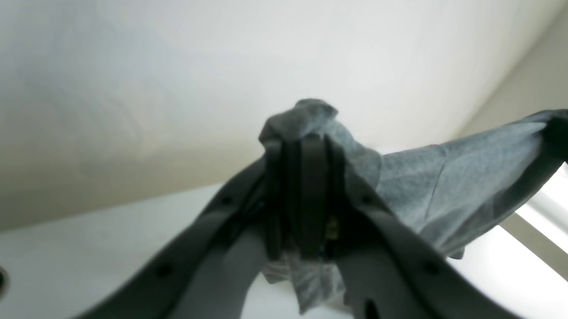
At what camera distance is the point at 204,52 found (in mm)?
438

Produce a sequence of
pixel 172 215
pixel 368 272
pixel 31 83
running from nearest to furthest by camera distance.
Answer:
1. pixel 368 272
2. pixel 31 83
3. pixel 172 215

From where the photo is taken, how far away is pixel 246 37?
1.479 feet

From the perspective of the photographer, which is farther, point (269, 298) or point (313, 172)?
point (269, 298)

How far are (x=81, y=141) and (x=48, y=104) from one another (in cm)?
6.7

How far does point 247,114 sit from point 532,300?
0.72 m

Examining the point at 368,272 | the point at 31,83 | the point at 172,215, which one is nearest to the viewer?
the point at 368,272

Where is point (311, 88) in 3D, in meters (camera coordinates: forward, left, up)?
(0.565, -0.053, 0.134)

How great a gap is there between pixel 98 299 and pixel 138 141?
0.764 ft

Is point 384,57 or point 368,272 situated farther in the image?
point 384,57

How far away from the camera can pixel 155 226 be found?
0.52 meters

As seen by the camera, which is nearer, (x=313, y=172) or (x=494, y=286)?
(x=313, y=172)

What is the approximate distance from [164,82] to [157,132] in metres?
0.09

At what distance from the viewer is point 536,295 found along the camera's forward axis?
61.6 cm

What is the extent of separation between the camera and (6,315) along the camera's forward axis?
38.1 centimetres

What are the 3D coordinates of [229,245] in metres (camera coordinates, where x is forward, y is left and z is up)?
(0.078, 0.014, -0.023)

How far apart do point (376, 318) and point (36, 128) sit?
0.48m

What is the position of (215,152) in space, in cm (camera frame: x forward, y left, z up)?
(56.5, 12.5, 1.2)

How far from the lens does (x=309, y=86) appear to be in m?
0.56

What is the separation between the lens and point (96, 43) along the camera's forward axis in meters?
0.37

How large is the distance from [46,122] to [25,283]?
219 mm

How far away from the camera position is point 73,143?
1.438 ft

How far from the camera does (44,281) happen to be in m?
0.42
